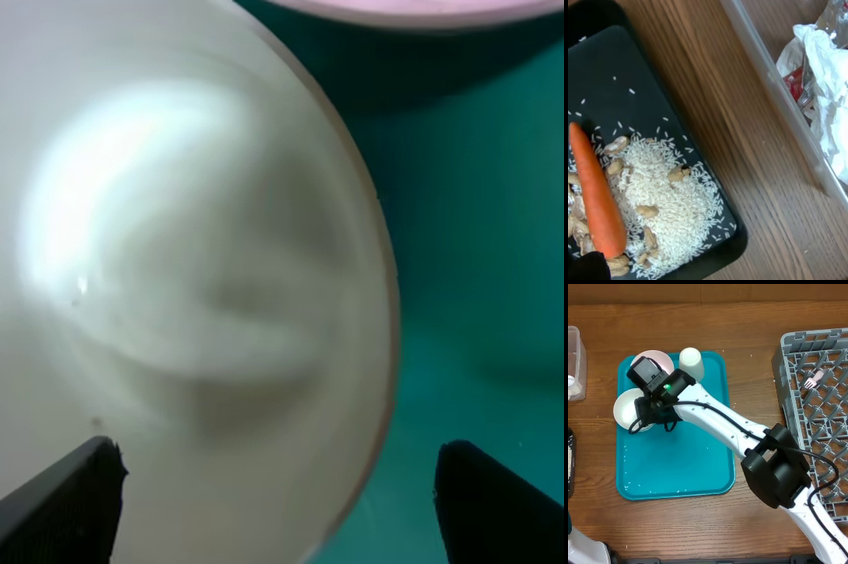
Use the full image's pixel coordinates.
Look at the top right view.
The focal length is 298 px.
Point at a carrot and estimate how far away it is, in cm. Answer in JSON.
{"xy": [596, 195], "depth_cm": 28.2}
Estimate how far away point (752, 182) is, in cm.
31.6
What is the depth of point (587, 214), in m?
0.280
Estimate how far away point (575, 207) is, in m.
0.293
